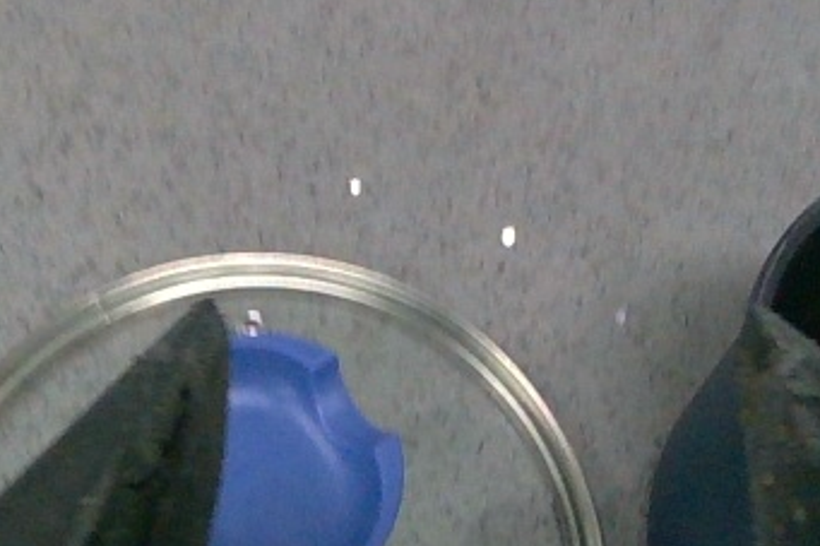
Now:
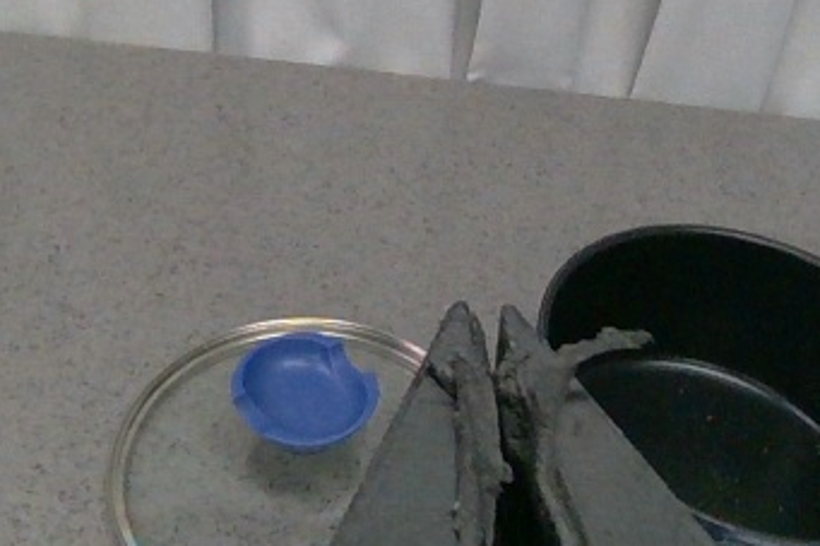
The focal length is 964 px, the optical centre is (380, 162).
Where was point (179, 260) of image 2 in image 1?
[77, 129]
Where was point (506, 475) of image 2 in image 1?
on the gripper
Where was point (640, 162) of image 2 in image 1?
[801, 6]
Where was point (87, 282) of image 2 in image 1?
out of view
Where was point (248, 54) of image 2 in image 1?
out of view
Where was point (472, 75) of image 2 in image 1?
out of view
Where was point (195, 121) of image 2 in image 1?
out of view
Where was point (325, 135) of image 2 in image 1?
out of view
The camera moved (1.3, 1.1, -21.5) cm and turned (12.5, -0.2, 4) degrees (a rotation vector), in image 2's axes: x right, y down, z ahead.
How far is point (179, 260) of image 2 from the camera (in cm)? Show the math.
Same point in image 1: (77, 129)
Lens distortion: small
With the camera's turn undone = (77, 129) rotated by (-12.5, 0.2, -4) degrees = (81, 363)
Disparity in y = 363 - 260 = 103 px
Pixels from centre = 363 - 162 = 201 px
Depth = (focal length * move down - pixels from centre * move ahead) / disparity = (964 * 1.1 - 201 * (-21.5)) / 103 = (1060.4 - (-4321.5)) / 103 = 5381.9 / 103 = 52.3 cm
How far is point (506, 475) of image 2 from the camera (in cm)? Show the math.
Same point in image 1: it moves with the camera, so can't triangulate
Depth ~ 8.4 cm
